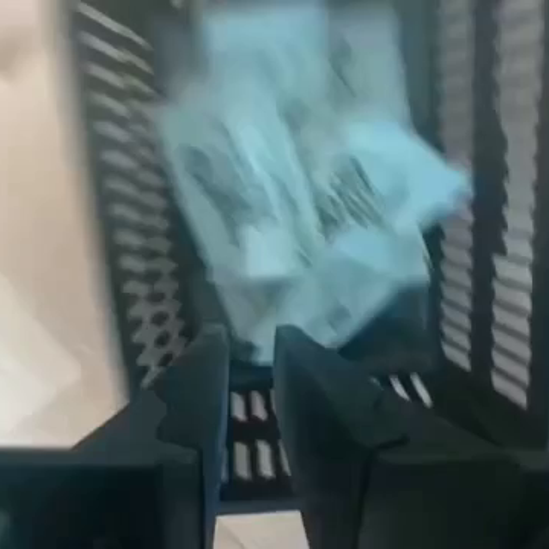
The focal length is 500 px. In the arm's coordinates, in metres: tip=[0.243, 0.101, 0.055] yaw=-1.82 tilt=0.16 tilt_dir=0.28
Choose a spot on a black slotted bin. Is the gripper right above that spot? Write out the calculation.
Black slotted bin: at (496, 52)
Where the gripper would land: (247, 299)
Error right in the picture: about 0.061 m
Error up in the picture: about 0.069 m
Picture right, in the arm's axes = (cos(yaw), sin(yaw)) = (cos(-1.82), sin(-1.82)) = (-0.247, -0.969)
Picture up, in the arm's axes = (-sin(yaw), cos(yaw)) = (0.969, -0.247)
Move = error right * picture right + error up * picture up = 0.061 * (-0.247, -0.969) + 0.069 * (0.969, -0.247) = (0.052, -0.076) m
Target = tip + move = (0.243, 0.101) + (0.052, -0.076) = (0.295, 0.025) m
Distance to move = sqrt(0.052^2 + (-0.076)^2) = 0.092 m
Lined up (within 0.02 m)? 0.092 >= 0.02, so no
